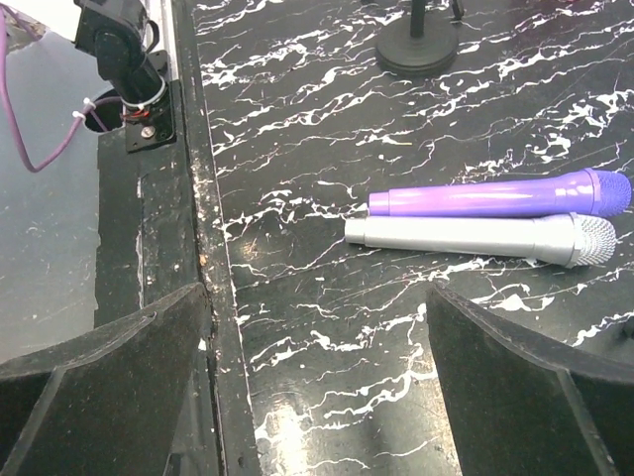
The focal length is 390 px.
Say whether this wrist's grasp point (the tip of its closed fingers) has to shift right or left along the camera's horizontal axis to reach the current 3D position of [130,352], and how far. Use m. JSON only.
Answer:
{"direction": "left", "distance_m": 0.043}

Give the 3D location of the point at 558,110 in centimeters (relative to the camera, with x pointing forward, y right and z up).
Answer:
(44.2, 27.7, 15.1)

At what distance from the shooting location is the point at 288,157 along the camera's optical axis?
47.4cm

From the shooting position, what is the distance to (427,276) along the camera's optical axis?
377mm

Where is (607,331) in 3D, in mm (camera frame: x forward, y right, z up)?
(328, 248, -77)

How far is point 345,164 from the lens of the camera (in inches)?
17.91

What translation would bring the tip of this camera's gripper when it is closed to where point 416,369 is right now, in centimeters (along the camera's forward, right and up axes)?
(19.0, 8.8, -9.2)

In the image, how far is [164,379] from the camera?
0.11 metres

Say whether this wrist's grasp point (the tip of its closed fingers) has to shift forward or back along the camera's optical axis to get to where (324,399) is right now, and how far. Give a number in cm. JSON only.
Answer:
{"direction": "forward", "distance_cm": 19.1}

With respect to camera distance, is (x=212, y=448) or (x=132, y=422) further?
(x=212, y=448)

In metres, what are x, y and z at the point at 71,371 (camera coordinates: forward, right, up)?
(0.070, -0.045, -0.024)

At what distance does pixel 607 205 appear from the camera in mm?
343

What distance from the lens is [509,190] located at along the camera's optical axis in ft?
1.20

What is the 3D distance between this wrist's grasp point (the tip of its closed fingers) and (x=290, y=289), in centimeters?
24.8

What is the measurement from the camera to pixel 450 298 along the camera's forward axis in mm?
125

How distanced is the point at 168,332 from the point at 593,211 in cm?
37.8

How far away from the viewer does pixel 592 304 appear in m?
0.34

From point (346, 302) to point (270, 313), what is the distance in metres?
0.07

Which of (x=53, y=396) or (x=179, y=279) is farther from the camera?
(x=179, y=279)

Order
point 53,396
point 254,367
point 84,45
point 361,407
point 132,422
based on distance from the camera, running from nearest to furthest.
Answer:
point 53,396, point 132,422, point 361,407, point 254,367, point 84,45

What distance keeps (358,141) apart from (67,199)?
382 mm

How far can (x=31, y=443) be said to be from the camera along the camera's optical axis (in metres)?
0.06

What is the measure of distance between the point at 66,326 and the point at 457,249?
414 millimetres

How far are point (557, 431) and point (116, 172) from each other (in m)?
0.55

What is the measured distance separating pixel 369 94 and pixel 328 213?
0.601ft

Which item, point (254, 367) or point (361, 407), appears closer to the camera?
point (361, 407)

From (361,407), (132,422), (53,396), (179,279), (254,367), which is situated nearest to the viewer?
(53,396)
